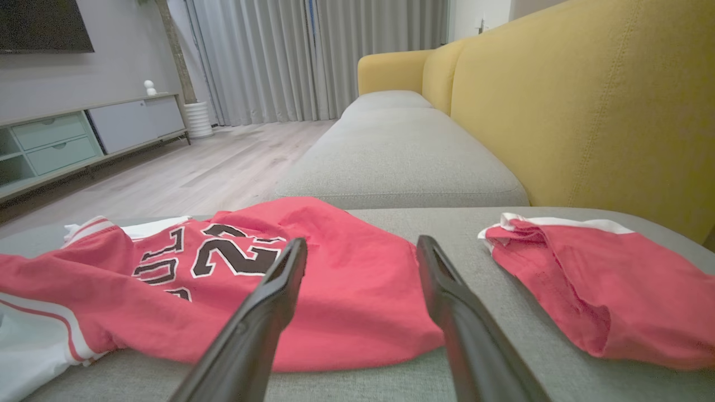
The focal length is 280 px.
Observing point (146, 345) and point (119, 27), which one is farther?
point (119, 27)

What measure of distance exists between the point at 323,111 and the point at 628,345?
12.269ft

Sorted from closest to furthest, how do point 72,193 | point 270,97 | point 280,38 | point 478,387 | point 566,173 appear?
point 478,387, point 566,173, point 72,193, point 280,38, point 270,97

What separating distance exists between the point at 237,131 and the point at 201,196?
205.5 centimetres

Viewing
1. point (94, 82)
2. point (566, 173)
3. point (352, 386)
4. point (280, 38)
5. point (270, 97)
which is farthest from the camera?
point (270, 97)

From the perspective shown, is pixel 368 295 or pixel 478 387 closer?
pixel 478 387

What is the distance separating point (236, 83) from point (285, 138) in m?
1.45

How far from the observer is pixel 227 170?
1.90 m

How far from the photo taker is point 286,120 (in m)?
3.61

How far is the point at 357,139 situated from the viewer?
0.80 metres

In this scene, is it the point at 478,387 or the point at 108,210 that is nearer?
the point at 478,387

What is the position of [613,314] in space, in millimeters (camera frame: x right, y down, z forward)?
(148, 53, 153)

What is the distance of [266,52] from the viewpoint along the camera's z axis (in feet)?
10.68

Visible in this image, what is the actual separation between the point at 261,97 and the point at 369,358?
3935 mm

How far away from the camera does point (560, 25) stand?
50.1 centimetres

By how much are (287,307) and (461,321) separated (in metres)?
0.05

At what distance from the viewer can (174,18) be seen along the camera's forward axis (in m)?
2.85

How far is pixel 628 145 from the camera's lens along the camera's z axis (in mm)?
411

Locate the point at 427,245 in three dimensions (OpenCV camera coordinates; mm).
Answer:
(25, 8, 99)

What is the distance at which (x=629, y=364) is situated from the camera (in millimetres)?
168

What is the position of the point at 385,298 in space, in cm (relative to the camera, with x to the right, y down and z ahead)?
(2.0, 5.5, 19.9)

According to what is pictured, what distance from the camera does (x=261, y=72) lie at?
3.36 meters

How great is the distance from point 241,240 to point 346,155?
1.537 ft
